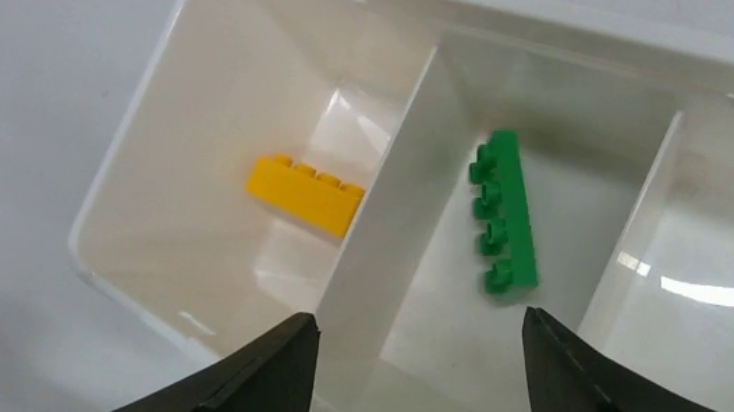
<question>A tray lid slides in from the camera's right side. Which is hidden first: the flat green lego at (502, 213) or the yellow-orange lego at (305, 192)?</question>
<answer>the flat green lego</answer>
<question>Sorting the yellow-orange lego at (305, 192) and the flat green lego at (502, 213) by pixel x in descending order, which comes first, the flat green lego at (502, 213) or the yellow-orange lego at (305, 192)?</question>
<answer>the flat green lego</answer>
